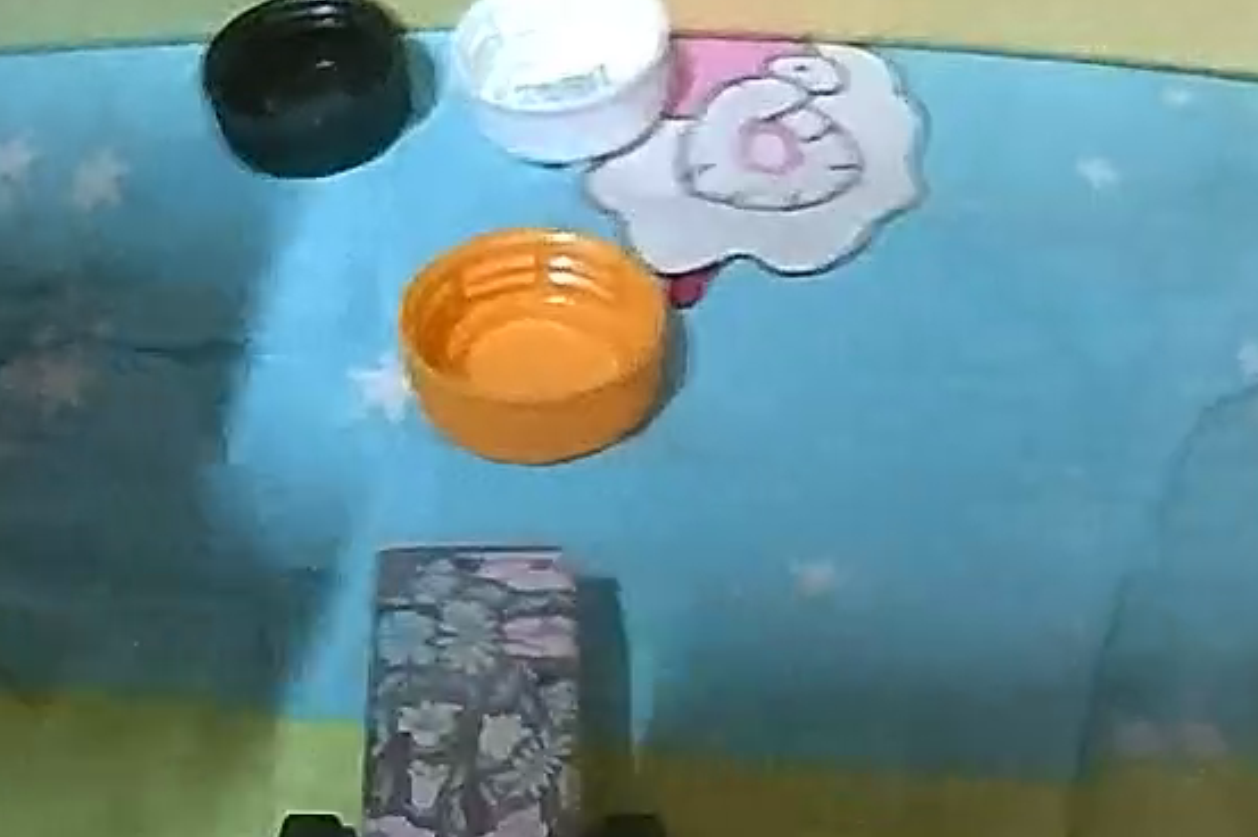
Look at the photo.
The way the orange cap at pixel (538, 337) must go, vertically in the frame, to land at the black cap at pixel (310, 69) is up.
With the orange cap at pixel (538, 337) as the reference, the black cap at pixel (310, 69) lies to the left in the picture.
